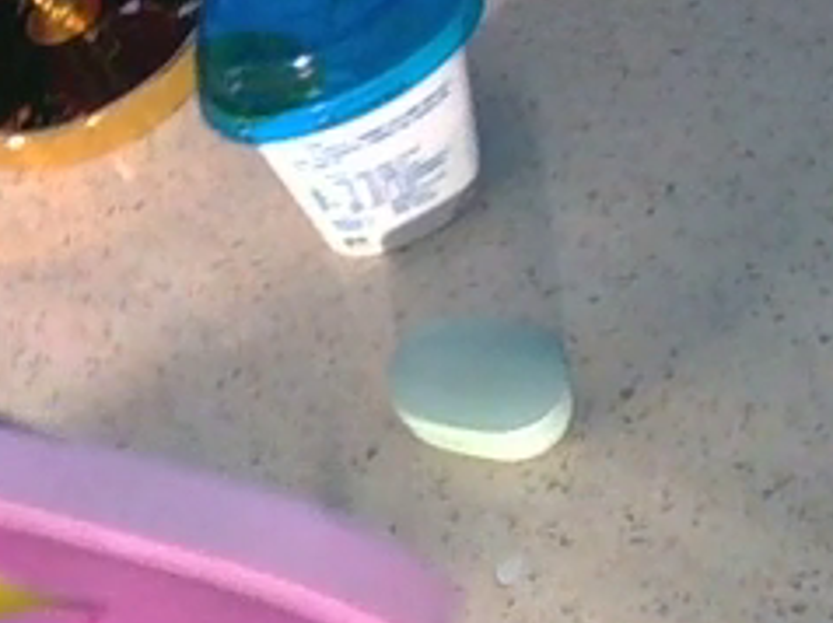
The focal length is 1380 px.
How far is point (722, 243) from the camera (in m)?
0.46
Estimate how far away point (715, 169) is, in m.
0.48
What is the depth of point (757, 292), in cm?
44.8
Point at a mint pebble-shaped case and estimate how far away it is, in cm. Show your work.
Position in the image: (484, 390)
Opposite edges: (393, 390), (572, 390)
Size in the image = 572 - 393 = 179 px
True size ≈ 5.7 cm
Depth = focal length × true size / size in the image = 1380 × 5.7 / 179 = 43.9 cm
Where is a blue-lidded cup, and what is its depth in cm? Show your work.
Position in the image: (348, 75)
Opposite edges: (196, 70), (472, 82)
Size in the image = √((472 - 196)² + (82 - 70)²) = 276 px
True size ≈ 9.3 cm
Depth = focal length × true size / size in the image = 1380 × 9.3 / 276 = 46.5 cm
